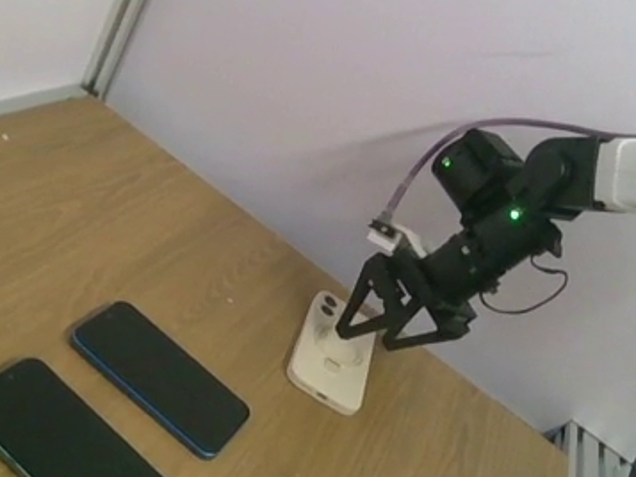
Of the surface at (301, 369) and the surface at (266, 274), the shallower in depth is the surface at (301, 369).
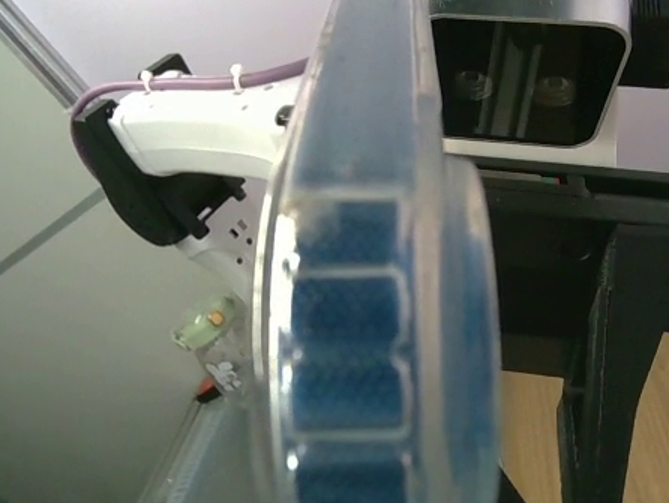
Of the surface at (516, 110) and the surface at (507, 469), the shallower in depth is the surface at (516, 110).
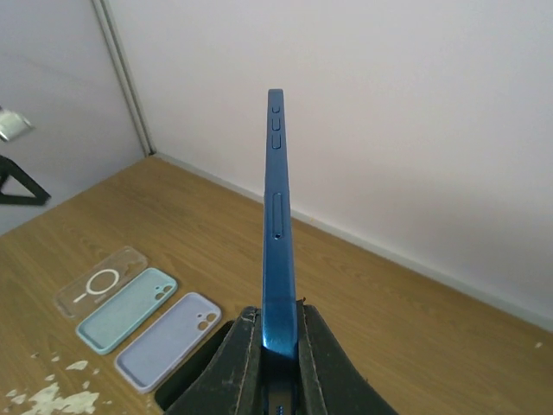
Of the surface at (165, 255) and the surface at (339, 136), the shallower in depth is the surface at (339, 136).
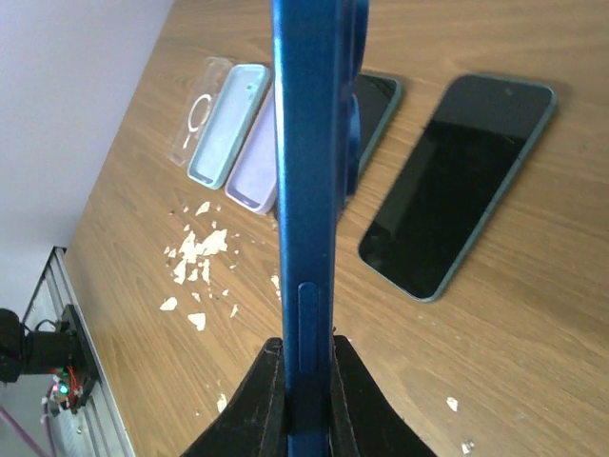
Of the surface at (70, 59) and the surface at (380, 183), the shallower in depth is the surface at (380, 183).
